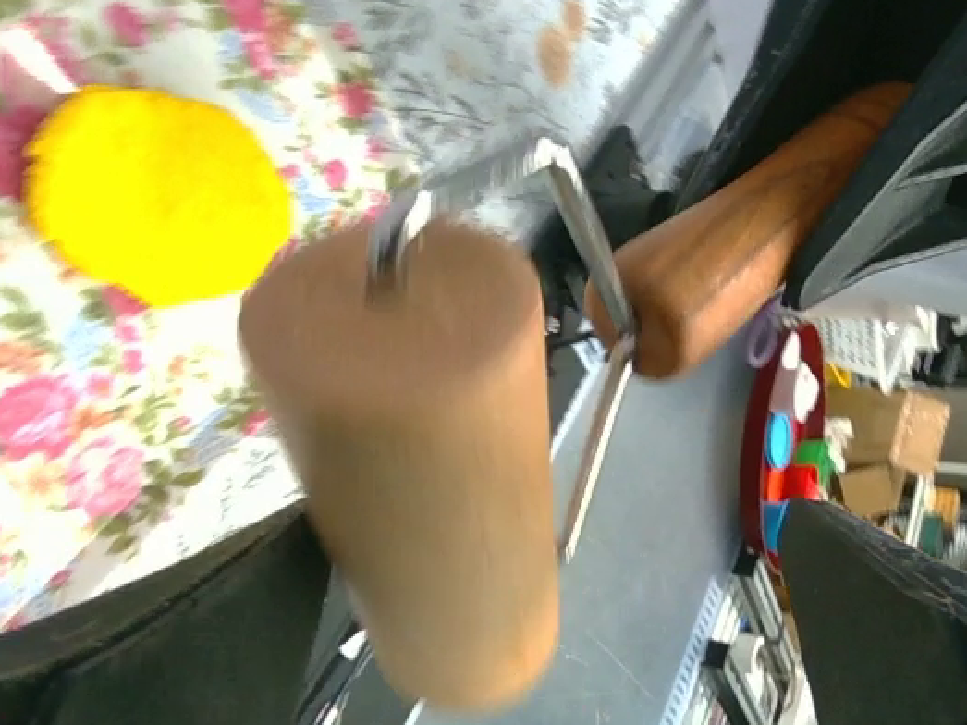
> Raising the minimum range of a depth filter until one of the yellow dough or the wooden rolling pin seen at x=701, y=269 is dropped, which goes first?
the wooden rolling pin
> From the camera's view, the space between the yellow dough and the wooden rolling pin lies on which side of the yellow dough, right or left?
right
> With +z pointing forward from the camera, does the yellow dough have the greater z coordinate compared with the wooden rolling pin?
yes
> If a vertical line is drawn on the image halfway between the wooden rolling pin and the yellow dough, is the yellow dough to its right or left?
left
